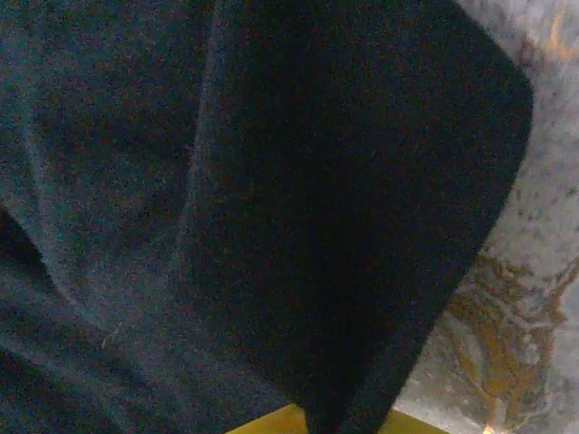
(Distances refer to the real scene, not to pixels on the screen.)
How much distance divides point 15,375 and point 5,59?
11.7 cm

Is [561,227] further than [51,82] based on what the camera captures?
No

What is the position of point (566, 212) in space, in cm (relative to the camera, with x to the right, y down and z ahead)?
(4.0, -0.1, 6.5)

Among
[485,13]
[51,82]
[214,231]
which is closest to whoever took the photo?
[485,13]

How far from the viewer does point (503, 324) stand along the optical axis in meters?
0.08

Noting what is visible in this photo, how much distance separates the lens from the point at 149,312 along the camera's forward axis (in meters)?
0.12

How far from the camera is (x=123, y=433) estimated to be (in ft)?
0.54

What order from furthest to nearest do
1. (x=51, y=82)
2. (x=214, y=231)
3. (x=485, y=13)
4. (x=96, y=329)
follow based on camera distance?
(x=96, y=329), (x=51, y=82), (x=214, y=231), (x=485, y=13)

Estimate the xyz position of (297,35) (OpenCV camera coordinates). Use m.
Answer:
(0.001, -0.029, 0.076)

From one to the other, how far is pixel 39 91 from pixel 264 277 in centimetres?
7.2

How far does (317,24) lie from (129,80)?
0.152 feet

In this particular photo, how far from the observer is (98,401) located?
0.539 feet

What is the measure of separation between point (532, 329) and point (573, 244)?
0.02 meters

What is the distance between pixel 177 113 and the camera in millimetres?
101

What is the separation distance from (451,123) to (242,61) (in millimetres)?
34

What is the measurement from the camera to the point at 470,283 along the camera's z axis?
0.253ft

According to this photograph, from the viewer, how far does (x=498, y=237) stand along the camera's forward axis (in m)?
0.07

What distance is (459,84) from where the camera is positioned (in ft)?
0.22

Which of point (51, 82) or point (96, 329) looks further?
point (96, 329)

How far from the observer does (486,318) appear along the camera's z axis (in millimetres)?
77

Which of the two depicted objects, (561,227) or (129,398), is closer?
(561,227)

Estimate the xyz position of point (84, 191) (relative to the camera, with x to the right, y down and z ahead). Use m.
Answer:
(-0.050, -0.006, 0.118)

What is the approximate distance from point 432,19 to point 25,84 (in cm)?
9.6
